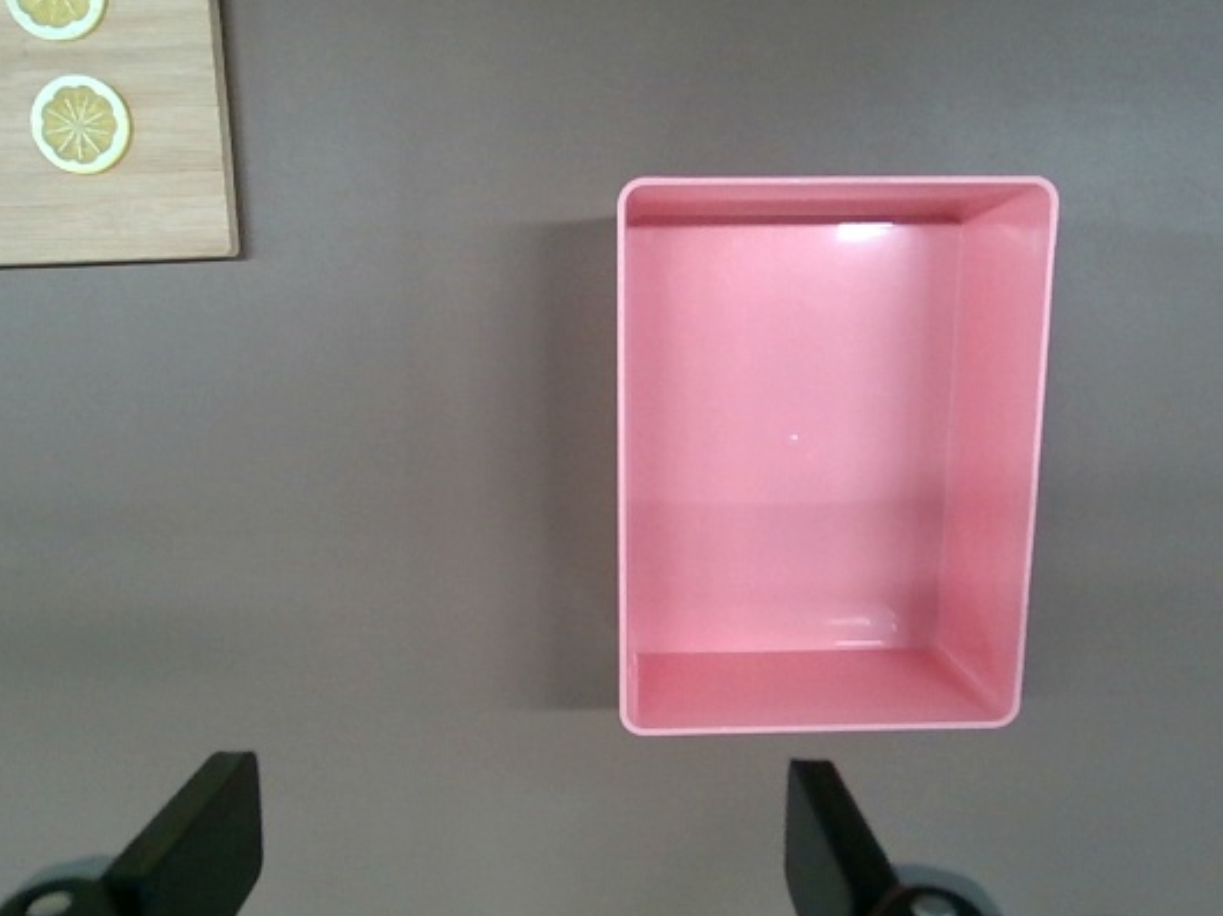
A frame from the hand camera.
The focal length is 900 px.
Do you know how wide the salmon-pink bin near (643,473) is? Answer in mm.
260mm
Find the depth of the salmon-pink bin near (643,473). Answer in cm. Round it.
61cm
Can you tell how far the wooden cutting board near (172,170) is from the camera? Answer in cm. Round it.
56cm
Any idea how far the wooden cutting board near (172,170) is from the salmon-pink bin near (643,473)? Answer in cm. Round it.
36cm
